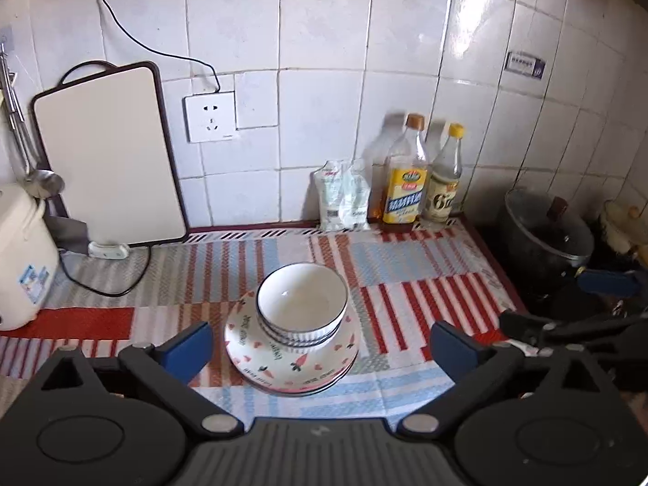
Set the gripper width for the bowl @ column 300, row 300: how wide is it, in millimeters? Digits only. 119
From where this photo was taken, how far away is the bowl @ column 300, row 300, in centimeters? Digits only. 48.0
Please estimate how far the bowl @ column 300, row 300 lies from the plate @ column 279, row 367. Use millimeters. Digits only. 106
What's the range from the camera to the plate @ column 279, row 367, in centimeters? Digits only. 47.4
